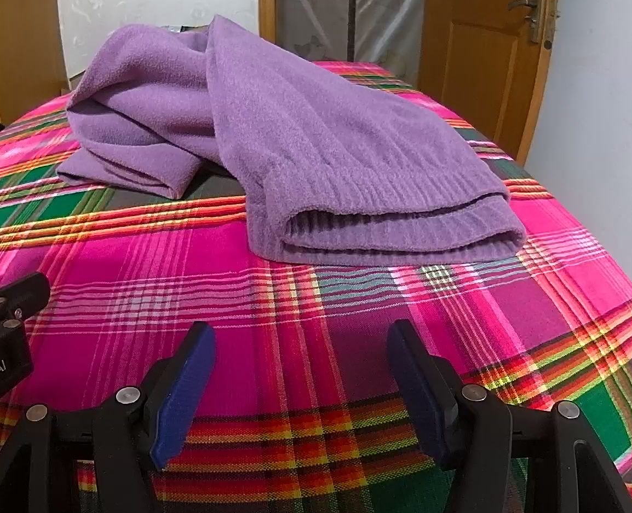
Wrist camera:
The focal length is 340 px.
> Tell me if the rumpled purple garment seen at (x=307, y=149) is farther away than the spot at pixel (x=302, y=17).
no
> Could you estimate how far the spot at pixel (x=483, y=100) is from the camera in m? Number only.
0.982
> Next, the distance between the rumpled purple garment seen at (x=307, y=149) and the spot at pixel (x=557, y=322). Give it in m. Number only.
0.147
